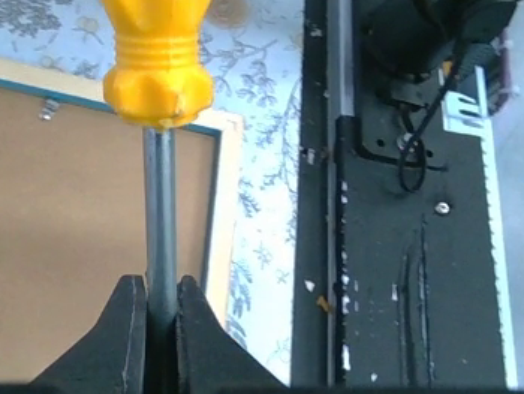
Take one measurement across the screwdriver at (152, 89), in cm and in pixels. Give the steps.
Real size ~ 1.7 cm
Opposite edges: (104, 89), (211, 89)
Size in the image = 211 - 104 = 107 px
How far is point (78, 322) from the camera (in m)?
0.365
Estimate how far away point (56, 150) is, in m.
0.398
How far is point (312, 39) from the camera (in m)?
0.496
